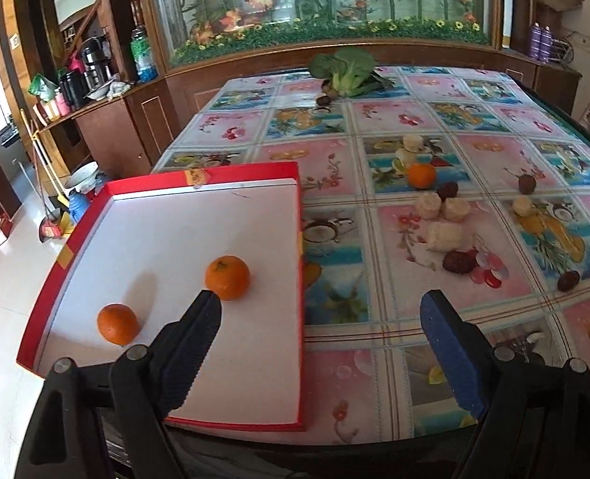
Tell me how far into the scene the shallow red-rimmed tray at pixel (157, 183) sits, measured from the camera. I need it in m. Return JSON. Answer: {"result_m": 0.318}
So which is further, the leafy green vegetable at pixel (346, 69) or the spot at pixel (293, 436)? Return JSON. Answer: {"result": "leafy green vegetable at pixel (346, 69)"}
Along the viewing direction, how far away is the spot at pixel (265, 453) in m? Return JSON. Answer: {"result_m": 0.134}
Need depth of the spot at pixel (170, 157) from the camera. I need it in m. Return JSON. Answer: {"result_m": 0.396}
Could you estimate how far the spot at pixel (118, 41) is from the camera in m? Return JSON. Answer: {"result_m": 1.010}
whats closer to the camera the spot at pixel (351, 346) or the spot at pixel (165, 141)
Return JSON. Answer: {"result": "spot at pixel (351, 346)"}
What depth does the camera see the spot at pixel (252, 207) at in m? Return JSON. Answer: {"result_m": 0.292}
